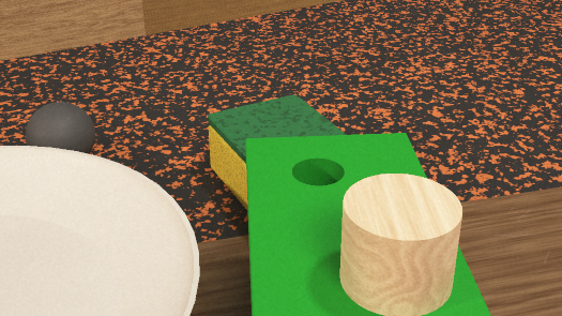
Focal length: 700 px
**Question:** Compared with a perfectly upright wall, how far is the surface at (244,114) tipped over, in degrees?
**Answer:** About 90 deg.

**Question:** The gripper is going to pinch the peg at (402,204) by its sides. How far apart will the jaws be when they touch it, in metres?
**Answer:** About 0.037 m.

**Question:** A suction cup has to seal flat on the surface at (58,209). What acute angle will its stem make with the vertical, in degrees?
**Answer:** About 25 deg.

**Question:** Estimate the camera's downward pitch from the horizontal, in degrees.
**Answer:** About 30 deg.

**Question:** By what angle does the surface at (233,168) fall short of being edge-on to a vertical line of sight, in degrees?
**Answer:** About 0 deg.

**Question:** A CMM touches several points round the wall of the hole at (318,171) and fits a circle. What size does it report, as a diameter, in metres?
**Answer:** About 0.022 m.

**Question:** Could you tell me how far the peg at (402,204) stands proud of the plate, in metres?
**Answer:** About 0.029 m.

